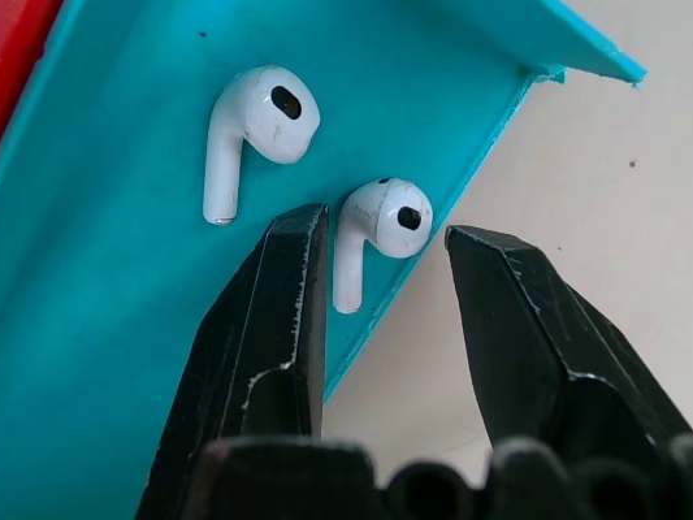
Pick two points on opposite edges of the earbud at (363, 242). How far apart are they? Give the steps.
True size ≈ 2.5 cm
Opposite edges: (333, 272), (419, 190)
Apparent size = √((419 − 333)² + (272 − 190)²) = 119 px
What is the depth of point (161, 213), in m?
0.101
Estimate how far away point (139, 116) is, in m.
0.094
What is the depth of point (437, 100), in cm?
10.3
